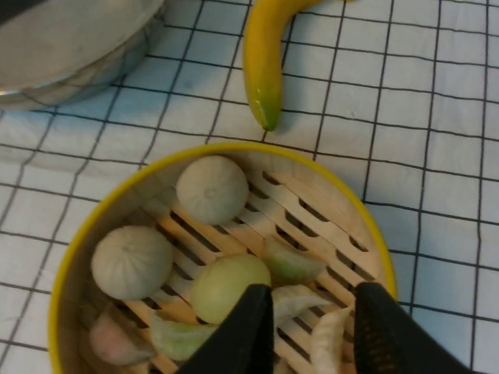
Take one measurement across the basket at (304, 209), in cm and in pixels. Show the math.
True size ≈ 21.2 cm
Opposite edges: (50, 305), (359, 201)
Size in pixels = √((359 − 50)² + (305 − 201)²) = 326 px
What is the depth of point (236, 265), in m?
0.31
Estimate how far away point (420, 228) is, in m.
0.38
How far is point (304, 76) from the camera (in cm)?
43.9
